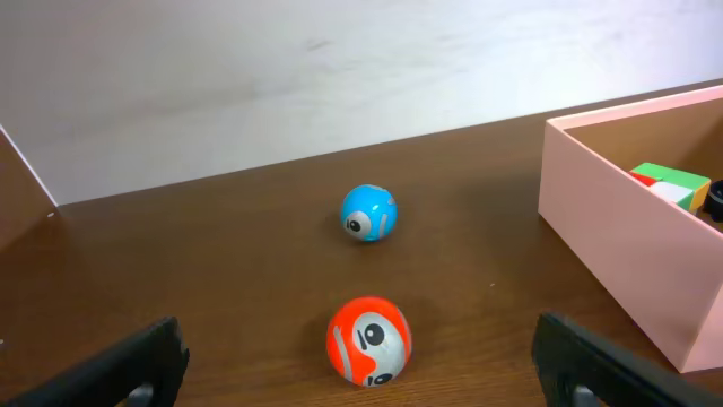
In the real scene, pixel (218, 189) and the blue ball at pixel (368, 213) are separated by 12.7 in, point to point.
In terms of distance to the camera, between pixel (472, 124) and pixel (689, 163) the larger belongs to pixel (472, 124).
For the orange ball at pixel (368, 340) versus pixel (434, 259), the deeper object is pixel (434, 259).
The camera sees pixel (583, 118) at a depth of 13.0 in.
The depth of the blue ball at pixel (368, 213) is 14.4 in.
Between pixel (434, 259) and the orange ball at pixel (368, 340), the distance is 5.8 in.
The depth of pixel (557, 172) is 12.9 in.
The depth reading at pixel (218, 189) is 23.0 in.
